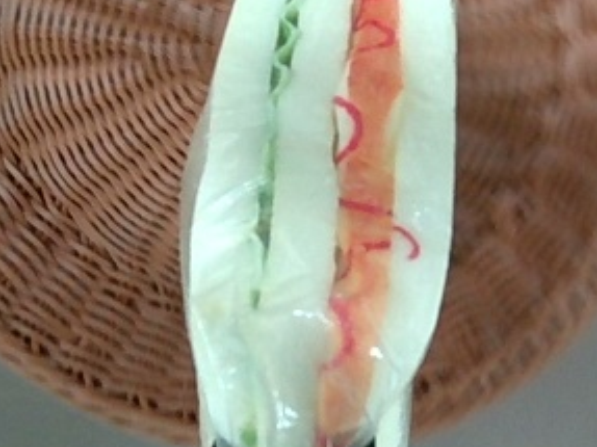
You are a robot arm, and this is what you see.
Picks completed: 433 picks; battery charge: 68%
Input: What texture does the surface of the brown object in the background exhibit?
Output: A woven, wicker-like texture.
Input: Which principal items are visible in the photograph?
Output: A wrapped sandwich and a woven basket.
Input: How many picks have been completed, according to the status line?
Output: A total of 433 picks have been completed.
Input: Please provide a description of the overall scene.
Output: A wrapped item resembling a sandwich, with white layers and green and orange fillings, appears in the centre of the view. Behind it is a round, reddish-brown woven basket resting on a grey surface.
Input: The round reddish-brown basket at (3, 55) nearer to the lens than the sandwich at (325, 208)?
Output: no
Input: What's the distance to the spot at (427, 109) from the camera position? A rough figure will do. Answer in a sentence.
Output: Its depth is about 15 centimeters.
